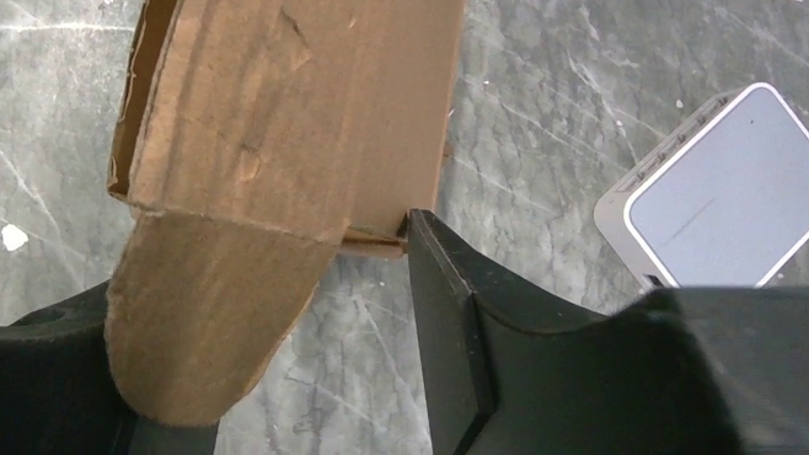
From the image, estimate how long the box @ (732,193) really is. No need to be exact. About 0.11 metres.
Is the width of the box @ (732,193) above 0.04 metres? Yes.
